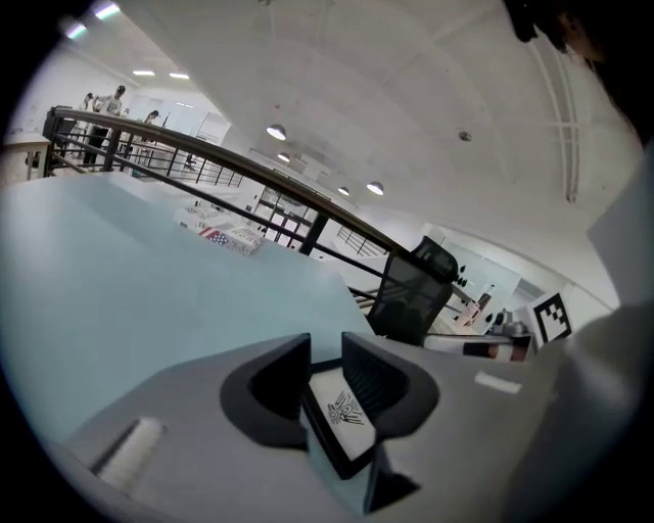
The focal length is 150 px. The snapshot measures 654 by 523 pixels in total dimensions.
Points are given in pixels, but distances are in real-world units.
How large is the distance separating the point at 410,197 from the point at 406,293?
14.009 feet

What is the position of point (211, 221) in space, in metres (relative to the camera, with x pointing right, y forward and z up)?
(-0.339, 0.374, 0.109)

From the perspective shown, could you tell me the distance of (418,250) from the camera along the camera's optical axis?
31.00 inches

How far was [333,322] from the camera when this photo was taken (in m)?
0.345

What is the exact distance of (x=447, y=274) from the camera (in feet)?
2.548

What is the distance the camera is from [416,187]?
3885mm

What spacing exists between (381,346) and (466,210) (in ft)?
12.814

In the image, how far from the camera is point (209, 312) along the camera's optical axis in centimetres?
19.4

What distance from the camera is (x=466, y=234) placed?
99.72 inches

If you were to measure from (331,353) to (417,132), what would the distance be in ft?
13.184

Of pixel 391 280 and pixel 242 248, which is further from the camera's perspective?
pixel 391 280

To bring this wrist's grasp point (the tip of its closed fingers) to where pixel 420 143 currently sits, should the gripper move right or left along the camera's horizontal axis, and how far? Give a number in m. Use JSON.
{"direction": "right", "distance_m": 2.030}

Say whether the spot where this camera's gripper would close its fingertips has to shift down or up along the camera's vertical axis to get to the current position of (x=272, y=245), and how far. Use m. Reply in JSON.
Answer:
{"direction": "up", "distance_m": 0.103}

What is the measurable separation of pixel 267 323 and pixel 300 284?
0.619ft

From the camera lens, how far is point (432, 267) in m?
0.794

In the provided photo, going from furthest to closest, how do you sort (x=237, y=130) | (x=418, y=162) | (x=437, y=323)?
(x=237, y=130) > (x=418, y=162) > (x=437, y=323)

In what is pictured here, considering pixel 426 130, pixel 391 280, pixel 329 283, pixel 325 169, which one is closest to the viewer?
pixel 329 283

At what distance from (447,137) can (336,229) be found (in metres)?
5.015

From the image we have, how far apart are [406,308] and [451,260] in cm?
39.4

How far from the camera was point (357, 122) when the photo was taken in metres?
2.992

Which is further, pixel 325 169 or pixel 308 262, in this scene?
pixel 325 169

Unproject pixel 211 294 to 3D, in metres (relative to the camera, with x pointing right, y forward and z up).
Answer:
(-0.201, 0.221, -0.061)

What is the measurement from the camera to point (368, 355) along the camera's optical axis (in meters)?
0.078

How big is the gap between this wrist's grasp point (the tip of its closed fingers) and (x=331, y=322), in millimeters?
250

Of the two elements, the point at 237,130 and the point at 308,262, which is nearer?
the point at 308,262

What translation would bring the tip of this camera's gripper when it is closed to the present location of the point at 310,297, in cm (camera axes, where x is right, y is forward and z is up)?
(-5.6, 27.8, -4.7)

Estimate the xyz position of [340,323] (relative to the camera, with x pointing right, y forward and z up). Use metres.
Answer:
(0.029, 0.354, -0.156)
